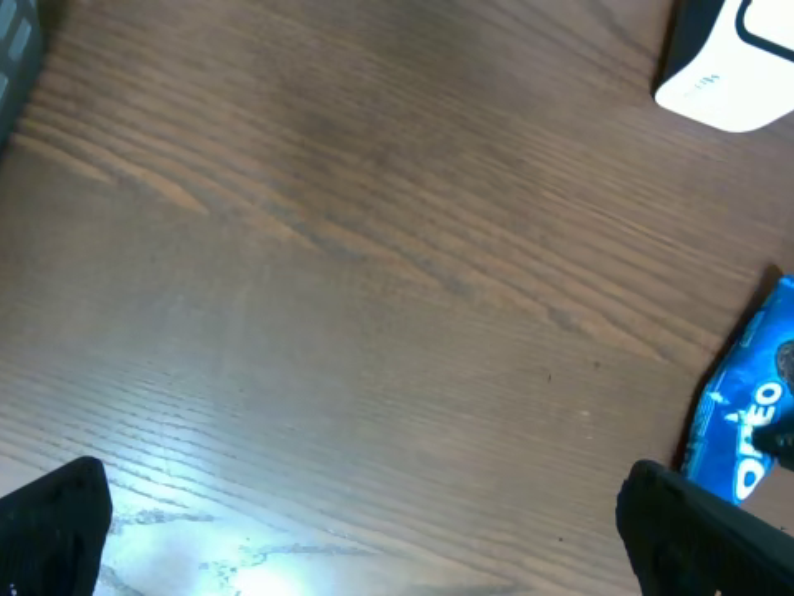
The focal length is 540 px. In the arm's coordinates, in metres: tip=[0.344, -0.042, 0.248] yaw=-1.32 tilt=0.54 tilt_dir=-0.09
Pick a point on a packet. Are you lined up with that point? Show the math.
Packet: pixel (755, 398)
Spot straight below the gripper: (280, 369)
Offset right in the picture ≈ 0.330 m
Offset up in the picture ≈ -0.017 m
Picture right, in the arm's axes = (cos(yaw), sin(yaw)) = (cos(-1.32), sin(-1.32)) = (0.248, -0.969)
Picture up, in the arm's axes = (-sin(yaw), cos(yaw)) = (0.969, 0.248)
Move = offset right · picture right + offset up · picture up = 0.330 · (0.248, -0.969) + (-0.017) · (0.969, 0.248) = (0.065, -0.324) m
Target = tip + move = (0.344, -0.042) + (0.065, -0.324) = (0.409, -0.366) m
Distance to move = √(0.065² + (-0.324)²) = 0.330 m
Lined up (within 0.02 m)? 0.330 ≥ 0.02, so no
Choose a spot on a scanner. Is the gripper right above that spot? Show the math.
Scanner: pixel (755, 58)
Spot straight below the gripper: (280, 369)
Offset right in the picture ≈ 0.294 m
Offset up in the picture ≈ 0.204 m
Picture right, in the arm's axes = (cos(yaw), sin(yaw)) = (cos(-1.32), sin(-1.32)) = (0.248, -0.969)
Picture up, in the arm's axes = (-sin(yaw), cos(yaw)) = (0.969, 0.248)
Move = offset right · picture right + offset up · picture up = 0.294 · (0.248, -0.969) + 0.204 · (0.969, 0.248) = (0.271, -0.234) m
Target = tip + move = (0.344, -0.042) + (0.271, -0.234) = (0.615, -0.276) m
Distance to move = √(0.271² + (-0.234)²) = 0.358 m
Lined up (within 0.02 m)? 0.358 ≥ 0.02, so no
